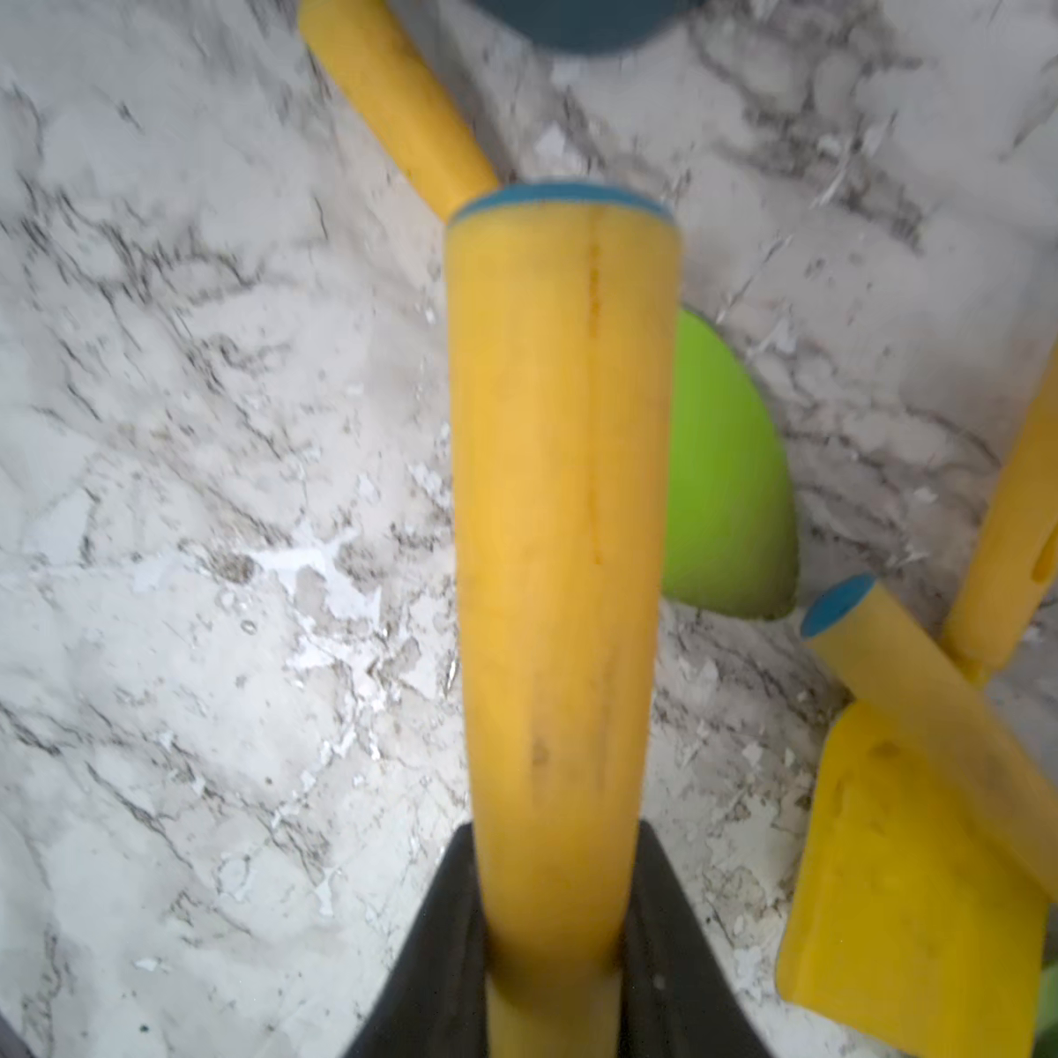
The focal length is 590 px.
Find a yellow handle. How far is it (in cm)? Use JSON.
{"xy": [359, 41], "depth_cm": 16.4}
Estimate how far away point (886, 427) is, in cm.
18.5
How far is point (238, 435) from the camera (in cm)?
19.8
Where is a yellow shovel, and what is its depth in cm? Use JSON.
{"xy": [912, 953], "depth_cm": 16.6}
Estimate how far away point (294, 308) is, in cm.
19.8
